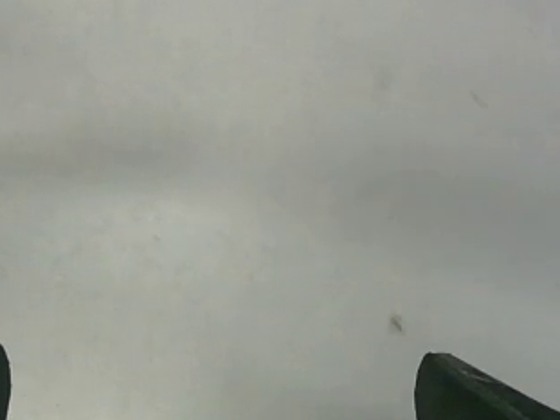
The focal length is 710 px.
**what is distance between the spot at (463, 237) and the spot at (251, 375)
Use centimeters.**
Around 14.8 cm

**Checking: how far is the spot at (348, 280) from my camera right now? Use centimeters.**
Around 42.0 cm

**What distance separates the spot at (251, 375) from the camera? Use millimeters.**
Around 416 mm

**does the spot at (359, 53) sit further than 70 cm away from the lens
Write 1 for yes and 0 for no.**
0

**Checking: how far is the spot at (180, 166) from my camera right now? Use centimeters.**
Around 42.7 cm

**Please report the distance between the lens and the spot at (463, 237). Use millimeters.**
Around 421 mm

